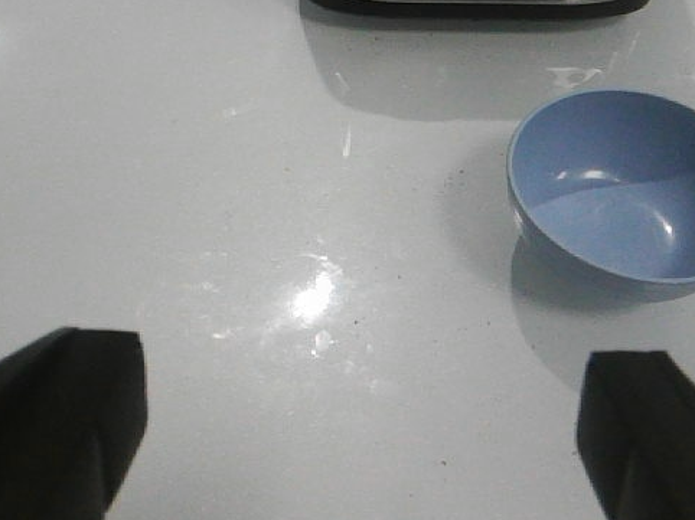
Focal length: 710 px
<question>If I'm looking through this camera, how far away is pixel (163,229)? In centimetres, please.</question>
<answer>About 41.7 cm from the camera.</answer>
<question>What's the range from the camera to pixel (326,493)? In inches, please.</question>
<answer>Its depth is about 13.0 in.</answer>
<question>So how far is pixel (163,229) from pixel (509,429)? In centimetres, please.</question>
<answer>I get 22.3 cm.</answer>
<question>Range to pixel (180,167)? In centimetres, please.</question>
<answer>The depth is 44.5 cm.</answer>
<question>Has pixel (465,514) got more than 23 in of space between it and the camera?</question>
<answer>no</answer>
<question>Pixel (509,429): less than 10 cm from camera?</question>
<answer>no</answer>
